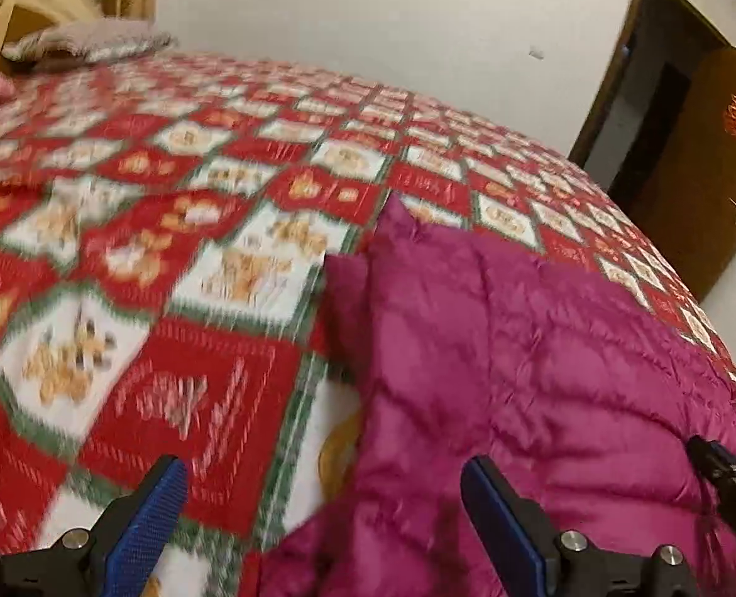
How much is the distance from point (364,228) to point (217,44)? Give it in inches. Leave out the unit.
79.9
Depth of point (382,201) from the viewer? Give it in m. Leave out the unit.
0.347
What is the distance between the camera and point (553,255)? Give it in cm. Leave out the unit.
38.4
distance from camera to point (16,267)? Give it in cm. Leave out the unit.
16.4
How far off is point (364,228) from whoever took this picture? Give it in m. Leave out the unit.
0.300
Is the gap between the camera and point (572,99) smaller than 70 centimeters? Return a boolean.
False
